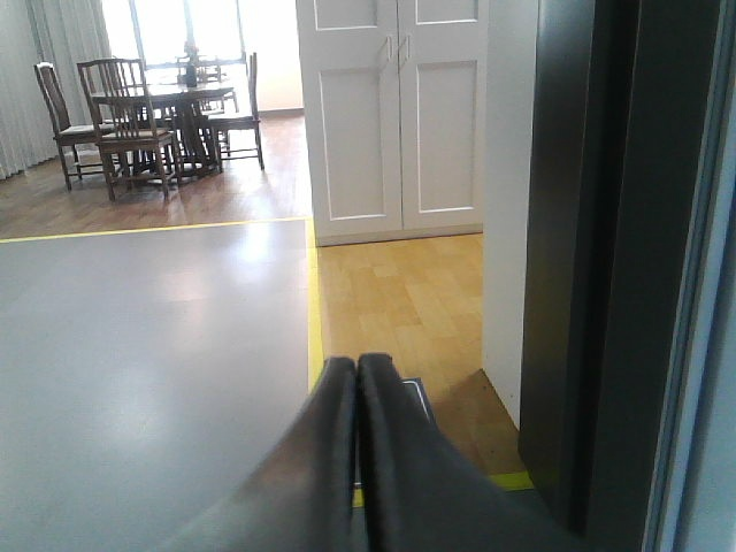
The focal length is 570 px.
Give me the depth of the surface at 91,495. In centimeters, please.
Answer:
The depth is 135.4 centimeters.
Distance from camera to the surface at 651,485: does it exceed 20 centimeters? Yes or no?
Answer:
yes
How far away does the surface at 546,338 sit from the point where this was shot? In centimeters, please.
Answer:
It's roughly 111.7 centimeters from the lens.
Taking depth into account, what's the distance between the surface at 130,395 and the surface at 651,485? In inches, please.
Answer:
Somewhere around 64.2 inches.
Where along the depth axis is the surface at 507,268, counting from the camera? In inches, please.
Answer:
55.6 inches.
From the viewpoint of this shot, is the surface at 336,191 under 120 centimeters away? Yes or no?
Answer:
no
